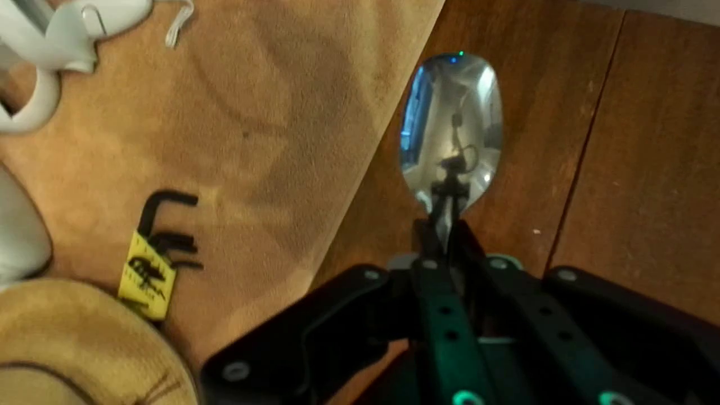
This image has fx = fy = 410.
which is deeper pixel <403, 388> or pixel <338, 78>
Pixel <338, 78>.
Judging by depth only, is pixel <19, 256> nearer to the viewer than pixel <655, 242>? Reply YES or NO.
NO.
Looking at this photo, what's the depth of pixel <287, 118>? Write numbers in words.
Thirty-eight centimetres.
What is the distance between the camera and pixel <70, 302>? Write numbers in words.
Thirty-seven centimetres.
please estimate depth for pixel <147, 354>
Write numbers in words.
Thirty-six centimetres.
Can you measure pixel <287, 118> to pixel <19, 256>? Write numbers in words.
Twenty-eight centimetres.
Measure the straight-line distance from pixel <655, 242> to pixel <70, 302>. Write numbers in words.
Fifty centimetres.
